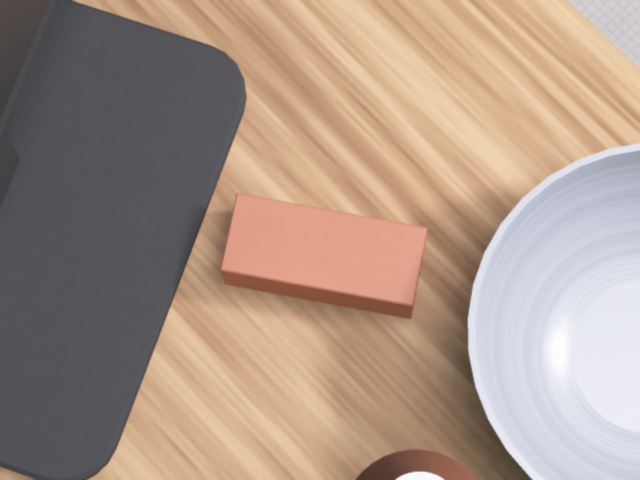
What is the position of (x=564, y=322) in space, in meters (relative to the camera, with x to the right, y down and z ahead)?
(0.112, 0.038, 0.782)

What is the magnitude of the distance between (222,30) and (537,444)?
0.824 ft

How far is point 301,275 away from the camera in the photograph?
765 mm

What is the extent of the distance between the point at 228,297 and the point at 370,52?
5.42 inches

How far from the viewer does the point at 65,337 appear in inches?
30.78

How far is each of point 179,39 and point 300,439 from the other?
0.654ft

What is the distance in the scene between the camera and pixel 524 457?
726 millimetres

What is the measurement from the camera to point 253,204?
2.540ft

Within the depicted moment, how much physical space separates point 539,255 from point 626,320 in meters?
0.05

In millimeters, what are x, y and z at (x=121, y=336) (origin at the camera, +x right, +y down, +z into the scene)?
(-91, 44, 781)

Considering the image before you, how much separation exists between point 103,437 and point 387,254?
0.500ft

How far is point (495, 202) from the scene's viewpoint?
0.80m

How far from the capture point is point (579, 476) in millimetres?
748

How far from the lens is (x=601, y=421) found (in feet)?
2.53

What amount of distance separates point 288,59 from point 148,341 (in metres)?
0.15

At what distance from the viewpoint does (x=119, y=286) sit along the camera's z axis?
78.7 centimetres

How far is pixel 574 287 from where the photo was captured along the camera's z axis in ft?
2.58

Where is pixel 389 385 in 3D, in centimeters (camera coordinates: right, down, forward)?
(3.2, 6.7, 78.3)
